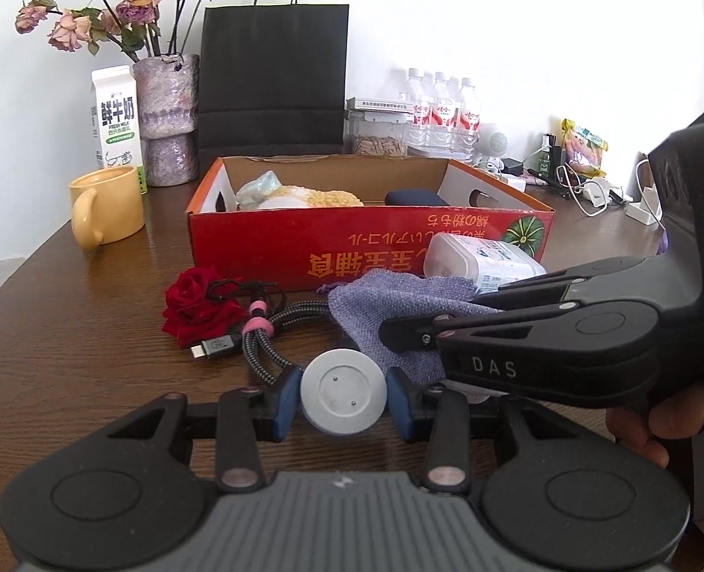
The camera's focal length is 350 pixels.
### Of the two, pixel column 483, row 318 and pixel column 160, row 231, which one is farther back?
pixel column 160, row 231

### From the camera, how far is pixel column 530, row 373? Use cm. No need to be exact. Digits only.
10

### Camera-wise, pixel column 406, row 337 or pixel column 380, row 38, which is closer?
pixel column 406, row 337

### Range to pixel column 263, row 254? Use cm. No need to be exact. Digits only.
25

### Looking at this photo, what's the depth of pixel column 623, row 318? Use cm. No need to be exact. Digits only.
8

